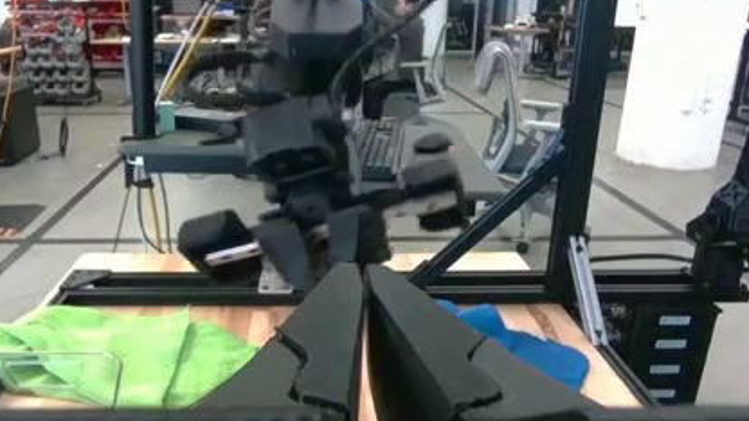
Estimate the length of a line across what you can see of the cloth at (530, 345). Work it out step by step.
Real span ≈ 18.1 cm
Opposite edges: (444, 300), (586, 375)
Span in pixels = sqrt((586 - 444)^2 + (375 - 300)^2) = 161 px
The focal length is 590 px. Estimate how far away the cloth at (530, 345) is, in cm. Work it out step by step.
Depth = focal length * real span / span in pixels = 590 * 18.1 / 161 = 66.3 cm
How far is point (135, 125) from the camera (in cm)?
109.4
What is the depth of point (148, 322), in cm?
72.0
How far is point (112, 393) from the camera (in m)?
0.597
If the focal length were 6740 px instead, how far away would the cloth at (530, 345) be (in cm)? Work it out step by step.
Depth = focal length * real span / span in pixels = 6740 * 18.1 / 161 = 757.7 cm
